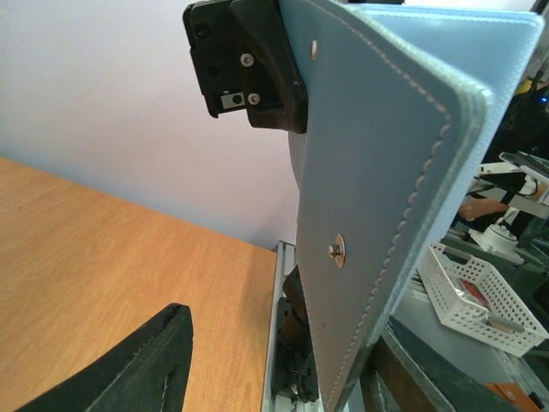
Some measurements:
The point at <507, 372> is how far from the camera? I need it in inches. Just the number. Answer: 26.6
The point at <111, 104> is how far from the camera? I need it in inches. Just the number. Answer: 28.4
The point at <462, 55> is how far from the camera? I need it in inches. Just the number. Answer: 3.8
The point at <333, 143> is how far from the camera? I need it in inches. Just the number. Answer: 3.9
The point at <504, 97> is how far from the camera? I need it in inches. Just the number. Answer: 3.5
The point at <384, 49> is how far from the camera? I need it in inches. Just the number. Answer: 2.6
